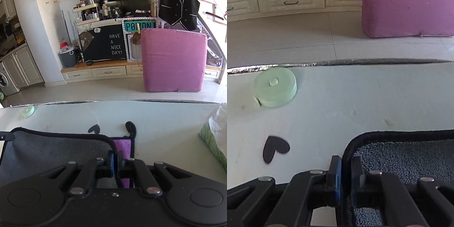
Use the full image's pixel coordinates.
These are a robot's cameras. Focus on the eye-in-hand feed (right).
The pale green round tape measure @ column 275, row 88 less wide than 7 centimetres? yes
